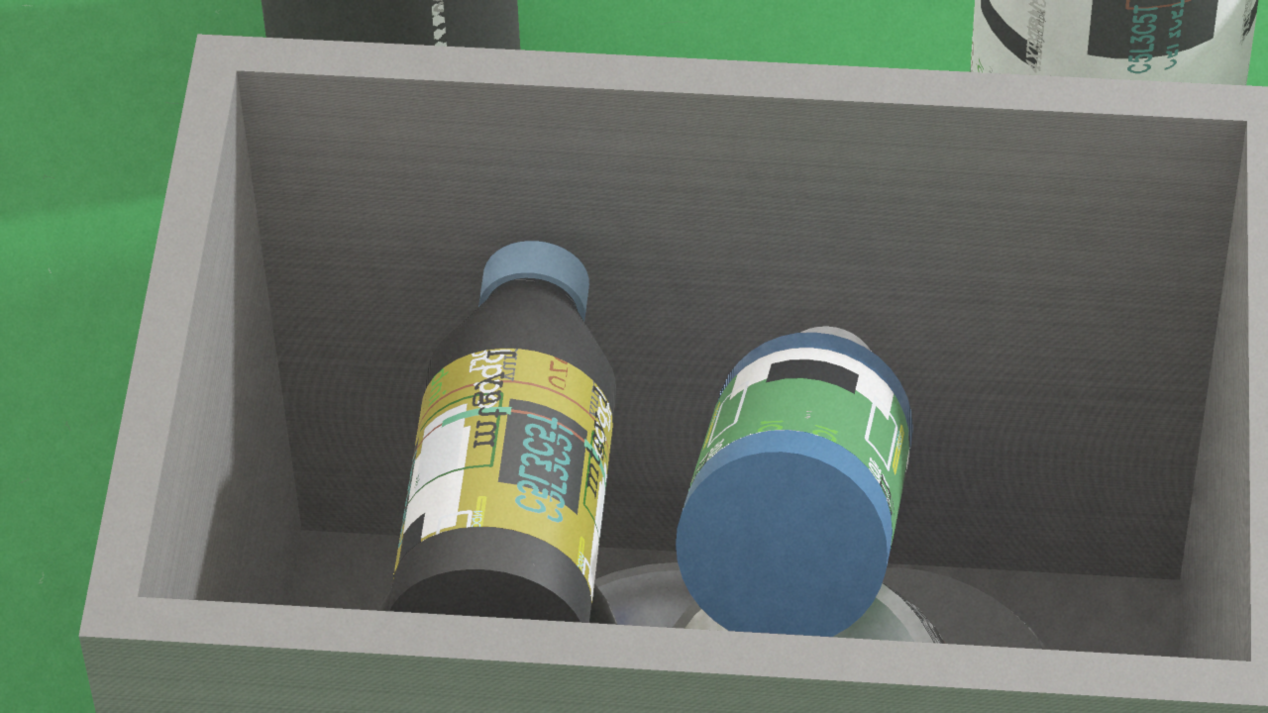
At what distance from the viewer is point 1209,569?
117.9 cm

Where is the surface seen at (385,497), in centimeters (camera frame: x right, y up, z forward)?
(-7.7, -4.4, 130.0)

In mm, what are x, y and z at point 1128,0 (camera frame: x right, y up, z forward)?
(148, 106, 1252)

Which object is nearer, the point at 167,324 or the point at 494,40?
the point at 167,324

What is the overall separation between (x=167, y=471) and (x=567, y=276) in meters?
0.15

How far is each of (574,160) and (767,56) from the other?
28.6 cm

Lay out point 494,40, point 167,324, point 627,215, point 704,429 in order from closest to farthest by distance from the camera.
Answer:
point 167,324 < point 627,215 < point 704,429 < point 494,40

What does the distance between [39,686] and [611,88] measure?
11.37 inches

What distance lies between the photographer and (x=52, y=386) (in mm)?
1359

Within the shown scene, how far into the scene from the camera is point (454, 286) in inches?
47.80

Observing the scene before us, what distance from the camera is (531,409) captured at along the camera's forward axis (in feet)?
3.64

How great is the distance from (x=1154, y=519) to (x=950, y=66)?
0.735 feet

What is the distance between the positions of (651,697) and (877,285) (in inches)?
8.06

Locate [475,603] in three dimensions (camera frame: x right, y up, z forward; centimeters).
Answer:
(-4.1, -6.3, 107.6)

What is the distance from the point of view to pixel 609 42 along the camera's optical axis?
56.93 inches

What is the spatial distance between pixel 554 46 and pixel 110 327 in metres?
0.19

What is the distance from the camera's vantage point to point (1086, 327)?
120.5cm

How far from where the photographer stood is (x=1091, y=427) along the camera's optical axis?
1.24 m

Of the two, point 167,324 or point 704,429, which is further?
point 704,429

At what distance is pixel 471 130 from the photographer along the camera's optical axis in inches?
45.60

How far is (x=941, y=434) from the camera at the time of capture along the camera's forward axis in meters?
1.25

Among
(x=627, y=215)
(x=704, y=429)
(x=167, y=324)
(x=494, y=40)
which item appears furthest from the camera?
(x=494, y=40)
